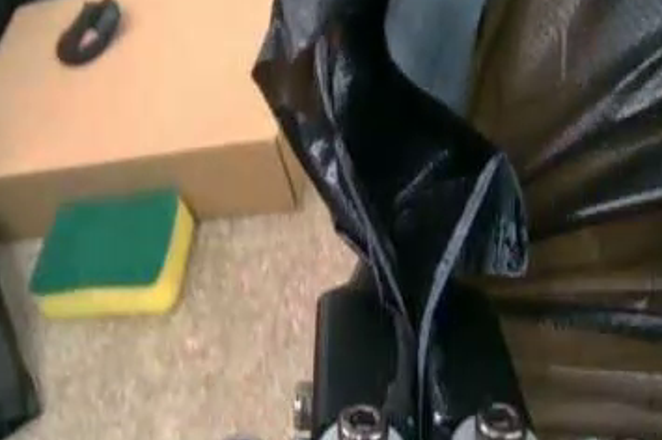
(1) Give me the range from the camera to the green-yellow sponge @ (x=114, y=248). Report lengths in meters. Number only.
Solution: 0.433
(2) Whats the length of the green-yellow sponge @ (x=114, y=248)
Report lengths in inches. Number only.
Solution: 4.6
